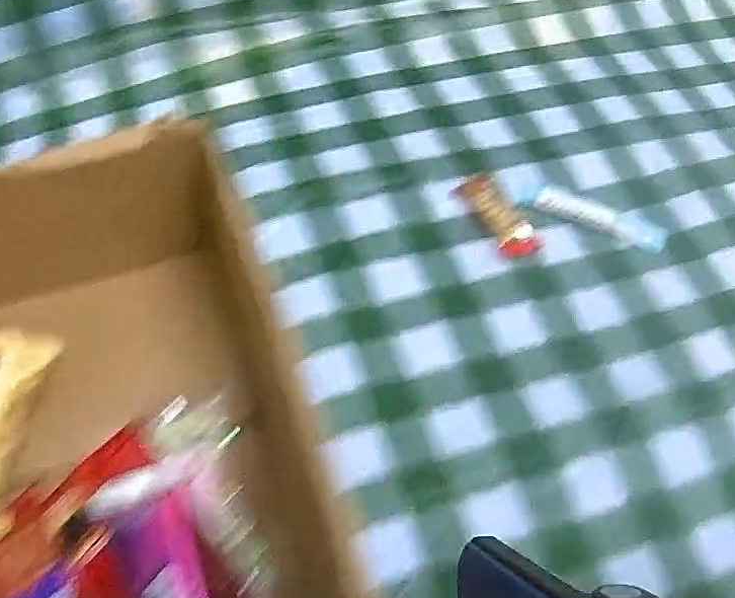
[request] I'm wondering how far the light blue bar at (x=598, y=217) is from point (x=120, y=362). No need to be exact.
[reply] Around 34 centimetres.
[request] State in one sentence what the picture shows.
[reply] The picture shows an open cardboard box of colourful wrapped items on a green and white checked cloth, with two small wrapped items lying outside it.
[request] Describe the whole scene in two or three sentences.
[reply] A cardboard box holding a blurry jumble of brightly coloured wrapped items sits on a green and white checked tablecloth. To the right of the box, a small brown and red wrapped item lies next to a slim light blue and white one. Part of a dark object shows at the bottom edge of the view.
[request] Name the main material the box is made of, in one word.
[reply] Cardboard
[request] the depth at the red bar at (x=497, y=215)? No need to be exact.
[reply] About 52 centimetres.
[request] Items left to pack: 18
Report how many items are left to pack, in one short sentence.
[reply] There are 18 items left to pack.
